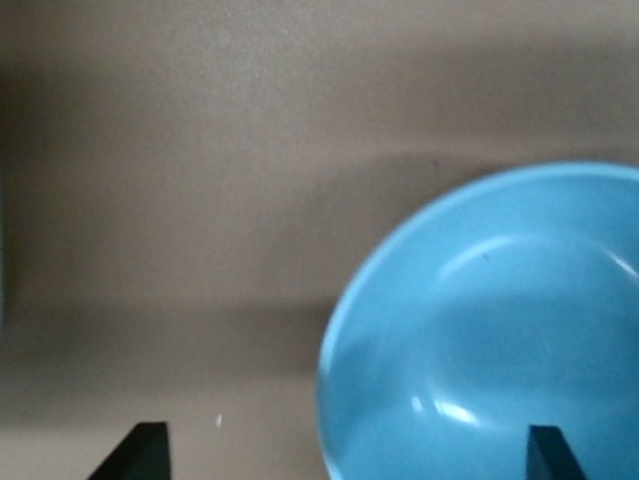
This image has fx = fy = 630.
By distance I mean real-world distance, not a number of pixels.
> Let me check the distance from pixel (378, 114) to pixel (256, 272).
roughly 2.7in
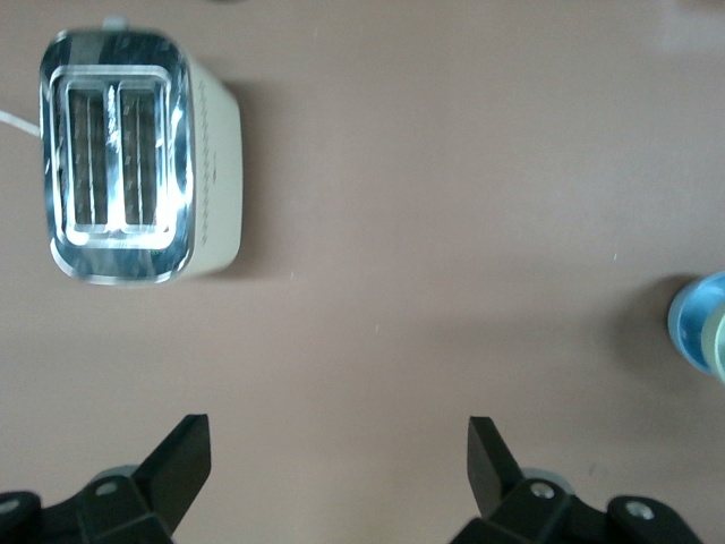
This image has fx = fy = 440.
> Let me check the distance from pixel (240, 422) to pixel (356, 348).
roughly 7.9in
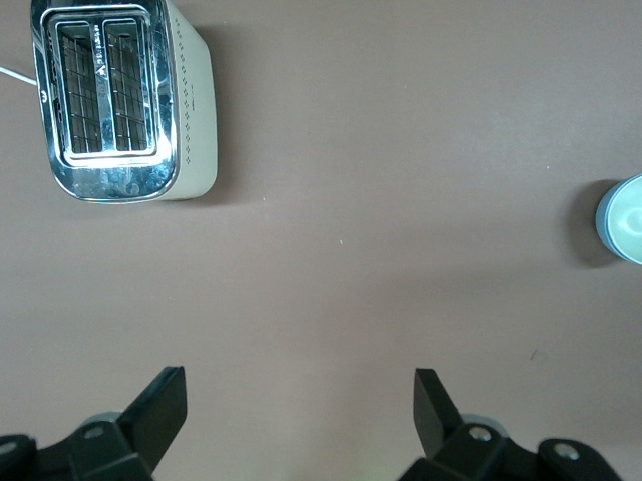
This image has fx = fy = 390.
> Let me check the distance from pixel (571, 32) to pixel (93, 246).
roughly 32.0in
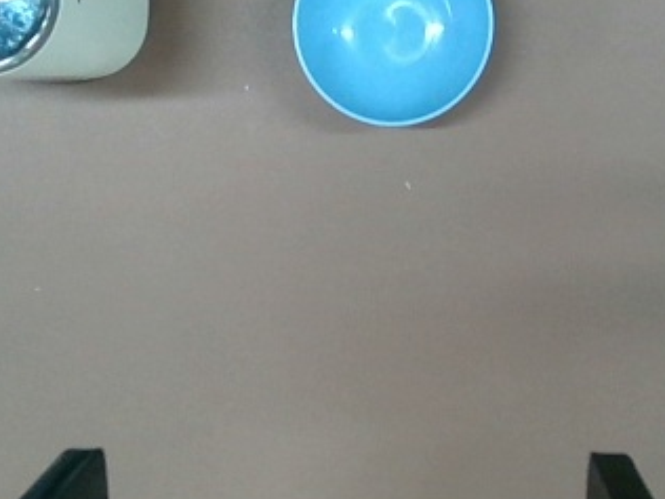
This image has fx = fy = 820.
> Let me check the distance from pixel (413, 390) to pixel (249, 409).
roughly 5.1in
